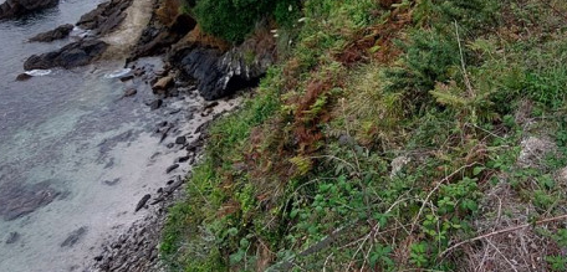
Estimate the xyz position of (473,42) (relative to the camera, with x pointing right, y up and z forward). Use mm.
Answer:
(2165, 1056, 5539)

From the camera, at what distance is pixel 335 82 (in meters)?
7.64

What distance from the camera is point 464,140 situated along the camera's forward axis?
4344 millimetres

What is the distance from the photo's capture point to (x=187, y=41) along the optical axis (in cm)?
2231

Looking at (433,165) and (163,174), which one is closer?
(433,165)

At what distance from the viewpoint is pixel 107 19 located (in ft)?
94.5

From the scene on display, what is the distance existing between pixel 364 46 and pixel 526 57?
11.9 ft

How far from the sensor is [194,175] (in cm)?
1253

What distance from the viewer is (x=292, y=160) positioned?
6.55 m

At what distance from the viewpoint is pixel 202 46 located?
841 inches

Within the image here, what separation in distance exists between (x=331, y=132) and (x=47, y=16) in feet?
102

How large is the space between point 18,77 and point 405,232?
24.4 meters

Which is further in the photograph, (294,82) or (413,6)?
(294,82)

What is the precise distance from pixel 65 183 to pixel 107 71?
8.46m

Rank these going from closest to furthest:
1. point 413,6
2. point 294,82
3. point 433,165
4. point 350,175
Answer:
1. point 433,165
2. point 350,175
3. point 413,6
4. point 294,82

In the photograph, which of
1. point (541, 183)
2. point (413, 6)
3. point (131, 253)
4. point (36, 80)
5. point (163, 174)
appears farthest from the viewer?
point (36, 80)

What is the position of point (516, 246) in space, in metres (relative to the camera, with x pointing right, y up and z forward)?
(1.44, -0.68, 3.09)

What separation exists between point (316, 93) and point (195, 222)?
409cm

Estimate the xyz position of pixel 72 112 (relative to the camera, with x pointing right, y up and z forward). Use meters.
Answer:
(-7.88, 0.99, 20.57)

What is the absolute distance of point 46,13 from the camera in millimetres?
33323

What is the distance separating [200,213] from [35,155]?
10.4 m

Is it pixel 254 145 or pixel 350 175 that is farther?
pixel 254 145

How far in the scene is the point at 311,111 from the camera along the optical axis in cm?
738
